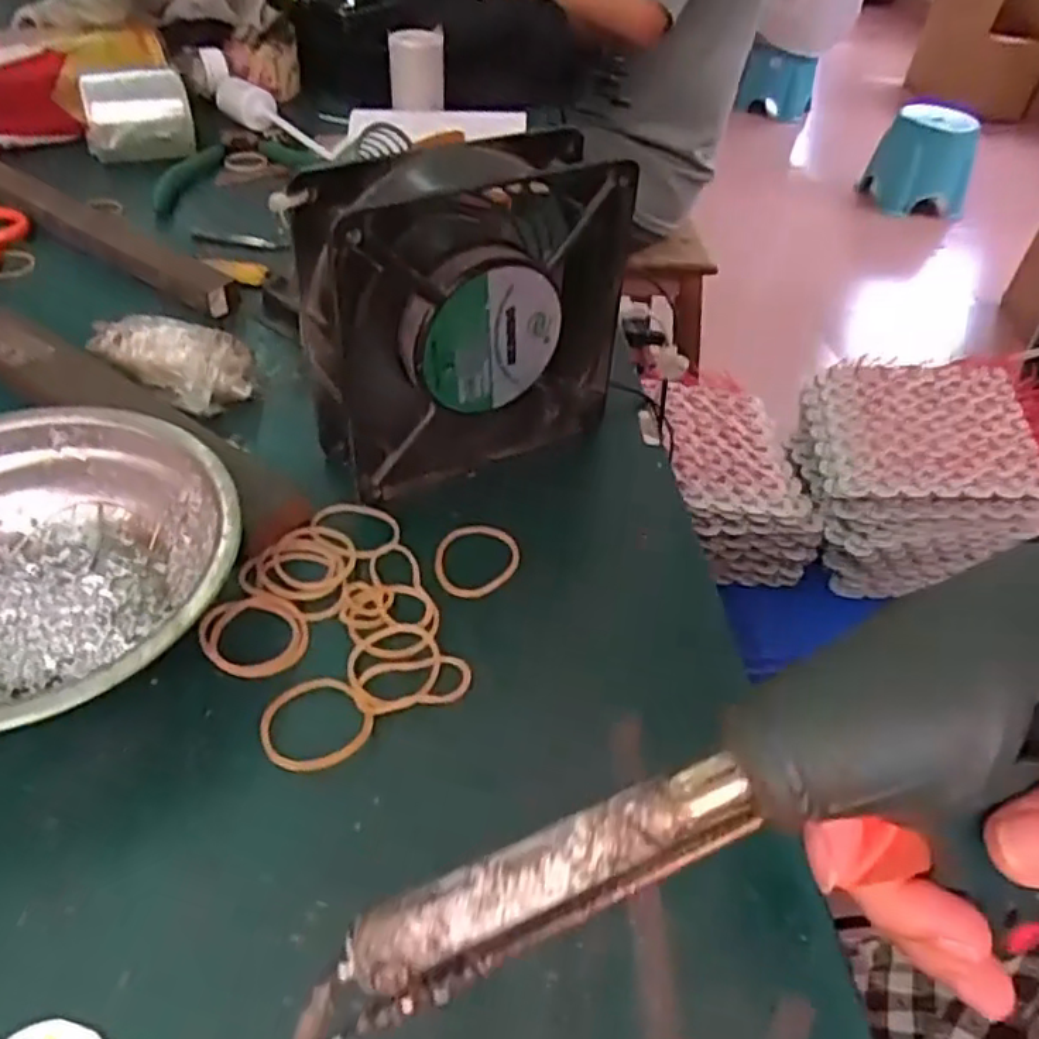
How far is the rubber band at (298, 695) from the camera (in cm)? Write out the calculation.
Edge pixels: (259, 725), (374, 725)
Physical size ≈ 3.5 cm
Size in the image = 374 - 259 = 115 px
Focal length ≈ 830 px
Depth = focal length · physical size / size in the image = 830 · 3.5 / 115 = 25.3 cm
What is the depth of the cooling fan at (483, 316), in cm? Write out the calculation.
Edge pixels: (462, 143), (462, 476)
Physical size ≈ 13.0 cm
Size in the image = 476 - 143 = 333 px
Depth = focal length · physical size / size in the image = 830 · 13.0 / 333 = 32.4 cm
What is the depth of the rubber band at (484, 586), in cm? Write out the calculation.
Edge pixels: (433, 561), (520, 561)
Physical size ≈ 3.3 cm
Size in the image = 520 - 433 = 87 px
Depth = focal length · physical size / size in the image = 830 · 3.3 / 87 = 31.5 cm
